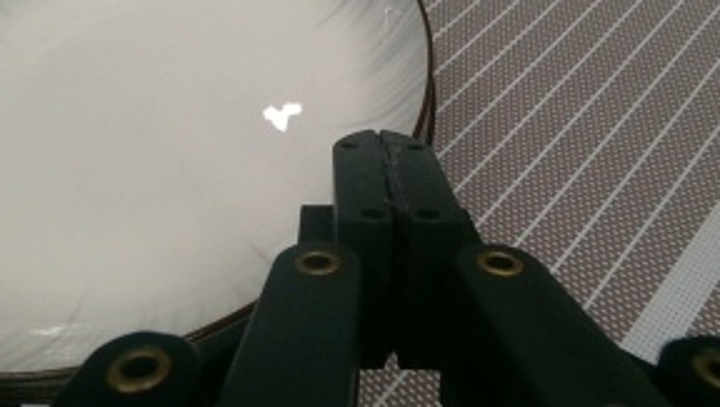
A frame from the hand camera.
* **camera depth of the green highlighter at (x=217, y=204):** Not visible.
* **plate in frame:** True.
